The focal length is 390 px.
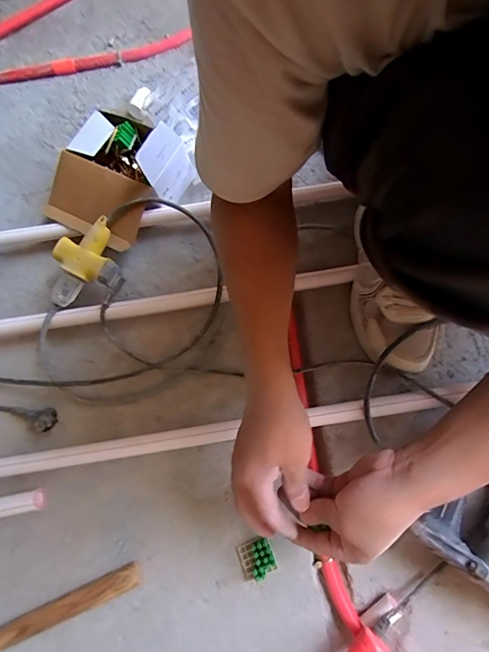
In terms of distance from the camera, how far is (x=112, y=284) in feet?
1.929

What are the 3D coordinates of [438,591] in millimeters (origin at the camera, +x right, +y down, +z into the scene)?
(236, 323, 474)

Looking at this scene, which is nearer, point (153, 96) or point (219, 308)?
point (219, 308)

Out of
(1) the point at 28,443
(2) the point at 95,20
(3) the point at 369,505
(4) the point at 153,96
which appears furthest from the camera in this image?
(2) the point at 95,20

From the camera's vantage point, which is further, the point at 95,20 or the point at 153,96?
the point at 95,20

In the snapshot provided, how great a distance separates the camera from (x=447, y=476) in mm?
330

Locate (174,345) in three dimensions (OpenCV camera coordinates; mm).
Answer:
(-109, 30, 612)

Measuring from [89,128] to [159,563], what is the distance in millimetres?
664

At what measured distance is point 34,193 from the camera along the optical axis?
71.8cm

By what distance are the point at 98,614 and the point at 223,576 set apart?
16.5 cm

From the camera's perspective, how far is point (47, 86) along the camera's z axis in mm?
811

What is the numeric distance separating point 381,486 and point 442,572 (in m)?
0.238

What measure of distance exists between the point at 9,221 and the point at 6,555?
53.2 centimetres

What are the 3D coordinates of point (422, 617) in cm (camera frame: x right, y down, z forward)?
(21.2, 34.8, 46.5)

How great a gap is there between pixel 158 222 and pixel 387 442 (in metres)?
0.494

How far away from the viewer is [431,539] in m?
0.429

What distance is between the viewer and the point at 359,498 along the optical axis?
35.5 centimetres

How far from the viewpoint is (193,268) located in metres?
0.644

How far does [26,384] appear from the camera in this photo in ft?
1.925

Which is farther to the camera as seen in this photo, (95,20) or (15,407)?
(95,20)

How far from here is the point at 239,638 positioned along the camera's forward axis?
0.470 m

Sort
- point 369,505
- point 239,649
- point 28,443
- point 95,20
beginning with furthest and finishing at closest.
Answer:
point 95,20
point 28,443
point 239,649
point 369,505
